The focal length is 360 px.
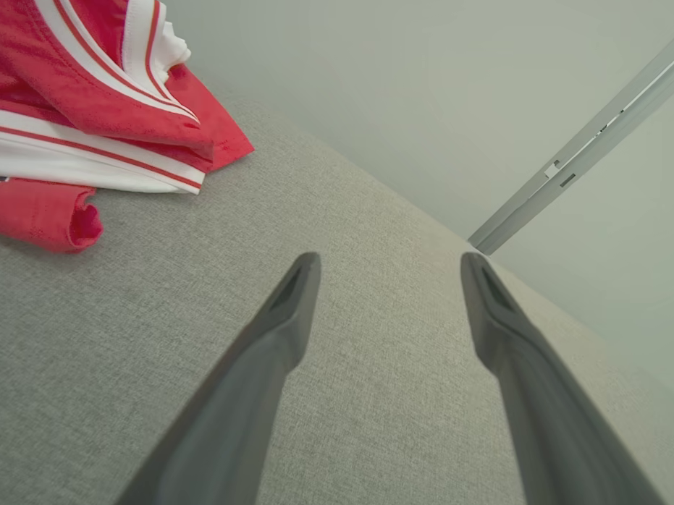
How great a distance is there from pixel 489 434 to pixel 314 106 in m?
0.669

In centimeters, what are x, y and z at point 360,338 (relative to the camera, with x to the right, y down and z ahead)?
(1.8, 6.4, 26.3)

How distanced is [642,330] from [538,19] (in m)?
0.782

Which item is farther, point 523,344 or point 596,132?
point 596,132

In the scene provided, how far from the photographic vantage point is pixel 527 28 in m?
0.558

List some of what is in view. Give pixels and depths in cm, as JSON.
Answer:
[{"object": "garment", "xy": [56, 104], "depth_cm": 20.8}]

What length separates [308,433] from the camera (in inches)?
8.14

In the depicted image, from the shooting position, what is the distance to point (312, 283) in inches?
3.84

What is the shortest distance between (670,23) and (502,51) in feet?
0.892

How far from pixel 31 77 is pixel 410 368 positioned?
0.300 metres

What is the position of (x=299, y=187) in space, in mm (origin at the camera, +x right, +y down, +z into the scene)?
(-37, -65, 355)

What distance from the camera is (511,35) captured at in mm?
570

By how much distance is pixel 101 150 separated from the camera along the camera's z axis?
0.237 metres

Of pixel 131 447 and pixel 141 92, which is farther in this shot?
pixel 141 92

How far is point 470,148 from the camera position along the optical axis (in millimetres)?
691

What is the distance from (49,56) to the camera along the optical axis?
0.669 feet

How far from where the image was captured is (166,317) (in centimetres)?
21.0

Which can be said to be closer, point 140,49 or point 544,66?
point 140,49
